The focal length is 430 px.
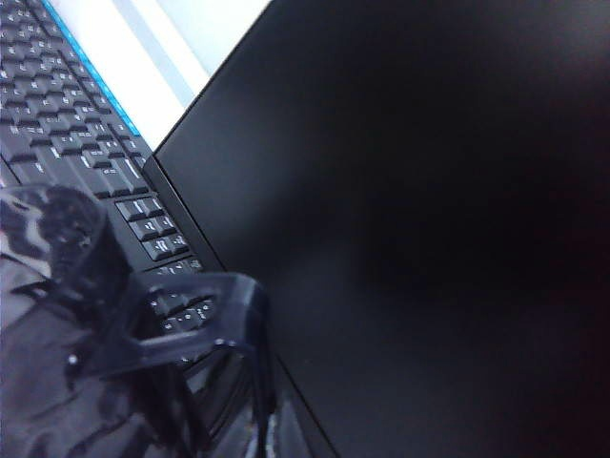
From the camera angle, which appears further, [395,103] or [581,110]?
[395,103]

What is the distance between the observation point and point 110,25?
418mm

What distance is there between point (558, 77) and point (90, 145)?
33.4 cm

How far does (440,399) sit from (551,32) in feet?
0.557

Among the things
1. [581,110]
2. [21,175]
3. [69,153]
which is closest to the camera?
[581,110]

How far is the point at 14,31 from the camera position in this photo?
1.238 feet

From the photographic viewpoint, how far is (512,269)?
19.0 centimetres

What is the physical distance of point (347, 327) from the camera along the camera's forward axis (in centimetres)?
23.5

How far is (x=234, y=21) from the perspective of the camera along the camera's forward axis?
1.222ft

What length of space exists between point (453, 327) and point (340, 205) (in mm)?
81

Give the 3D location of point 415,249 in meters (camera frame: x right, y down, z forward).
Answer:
(0.051, 0.011, 0.210)

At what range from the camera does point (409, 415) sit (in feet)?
0.737

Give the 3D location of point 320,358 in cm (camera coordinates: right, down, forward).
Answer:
(0.6, 7.4, 24.7)

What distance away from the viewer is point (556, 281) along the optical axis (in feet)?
0.599

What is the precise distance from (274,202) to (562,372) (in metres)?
0.162

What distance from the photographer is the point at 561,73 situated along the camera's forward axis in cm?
17.1

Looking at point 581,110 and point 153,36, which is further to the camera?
point 153,36
